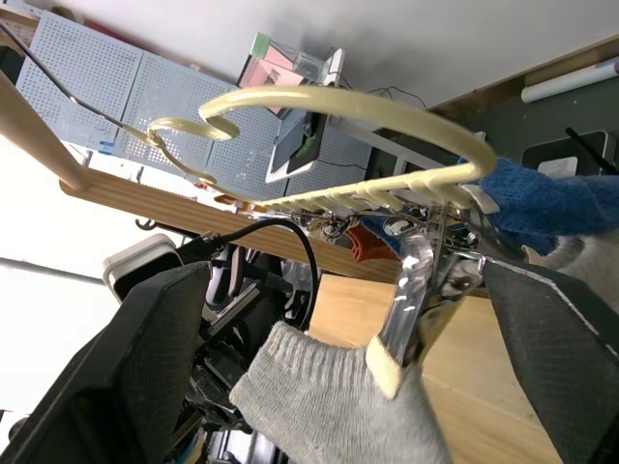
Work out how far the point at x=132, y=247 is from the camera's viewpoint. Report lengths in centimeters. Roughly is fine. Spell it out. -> twenty-three centimetres
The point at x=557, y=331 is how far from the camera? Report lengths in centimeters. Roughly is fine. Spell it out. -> seven centimetres
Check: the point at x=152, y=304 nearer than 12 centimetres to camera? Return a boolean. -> true
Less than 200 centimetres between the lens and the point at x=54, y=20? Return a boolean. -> true
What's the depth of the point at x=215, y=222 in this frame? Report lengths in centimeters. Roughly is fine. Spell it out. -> fifty-four centimetres
